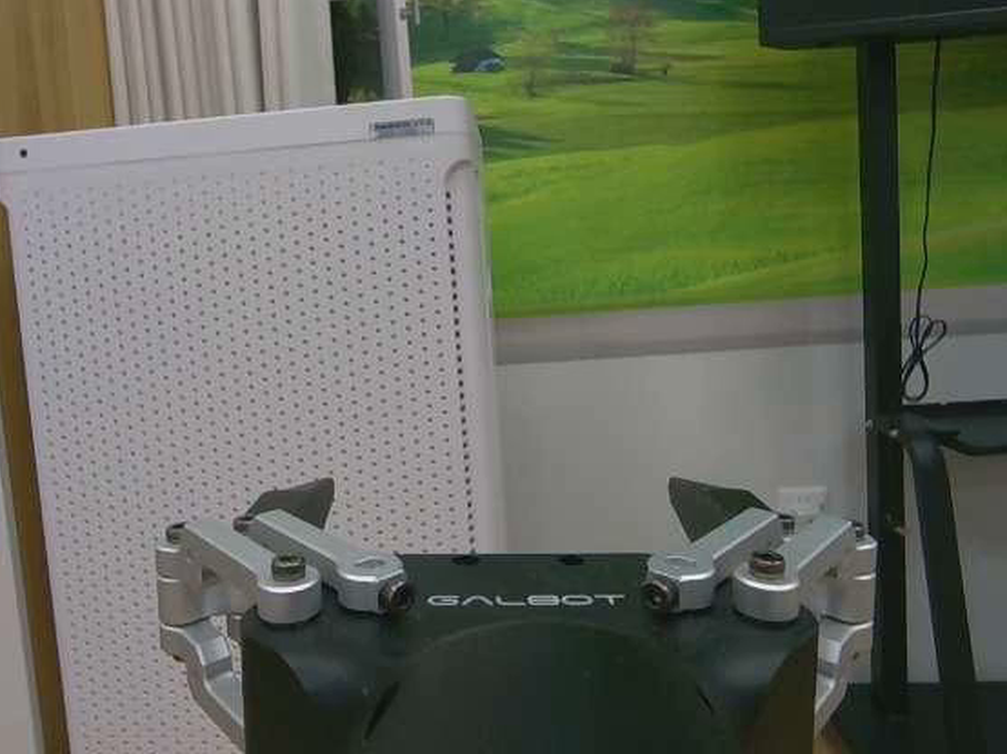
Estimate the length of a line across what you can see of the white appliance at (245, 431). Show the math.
Real size ≈ 56.2 cm
Edges: (35, 452), (493, 408)
Size in the image = √((493 − 35)² + (452 − 408)²) = 460 px
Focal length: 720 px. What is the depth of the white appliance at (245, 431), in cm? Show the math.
Distance from the camera = focal length × real size / size in the image = 720 × 56.2 / 460 = 88.0 cm
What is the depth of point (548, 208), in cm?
129.3
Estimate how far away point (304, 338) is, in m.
0.819
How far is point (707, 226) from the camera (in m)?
1.267
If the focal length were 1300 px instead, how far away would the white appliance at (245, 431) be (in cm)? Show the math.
Distance from the camera = focal length × real size / size in the image = 1300 × 56.2 / 460 = 158.8 cm
